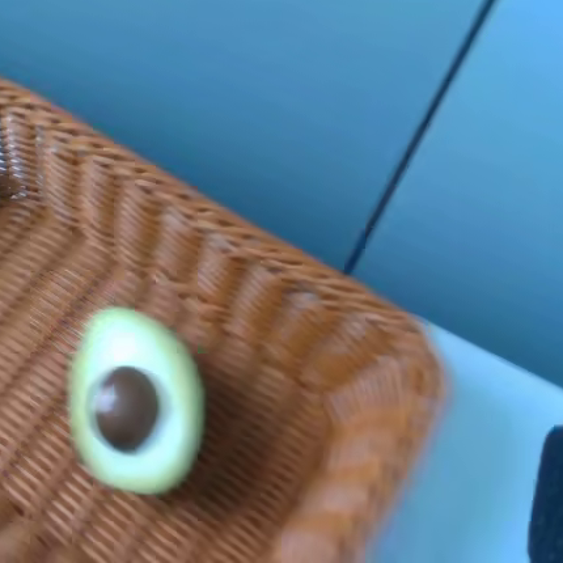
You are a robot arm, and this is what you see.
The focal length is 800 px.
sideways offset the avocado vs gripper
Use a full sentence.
To be in line with the avocado, the fingertips should slide 2.6cm left.
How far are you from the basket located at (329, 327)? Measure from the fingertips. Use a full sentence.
From the fingertips, the distance to the basket comes to 28.0cm.
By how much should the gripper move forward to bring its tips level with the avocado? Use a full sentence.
To be level with the avocado, the gripper must still advance 20.8cm.
